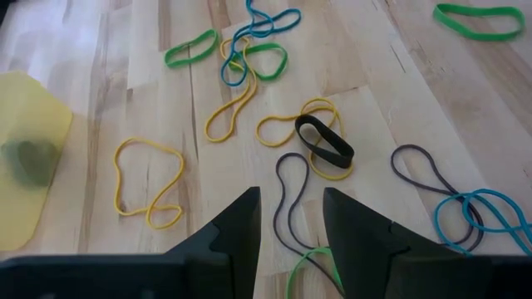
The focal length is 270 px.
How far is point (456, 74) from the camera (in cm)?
23.2
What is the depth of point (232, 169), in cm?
24.9
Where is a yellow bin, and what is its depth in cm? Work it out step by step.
Pixel: (36, 116)
Endpoints: (36, 80), (36, 226)
Span in the image = 226 − 80 = 146 px
Physical span ≈ 15.6 cm
Depth = focal length × physical span ÷ span in the image = 270 × 15.6 ÷ 146 = 28.8 cm
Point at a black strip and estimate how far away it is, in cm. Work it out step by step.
Pixel: (341, 160)
Endpoints: (296, 120), (350, 163)
Span in the image = √((350 − 296)² + (163 − 120)²) = 69 px
Physical span ≈ 5.9 cm
Depth = focal length × physical span ÷ span in the image = 270 × 5.9 ÷ 69 = 23.1 cm
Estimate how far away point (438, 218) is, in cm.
19.1
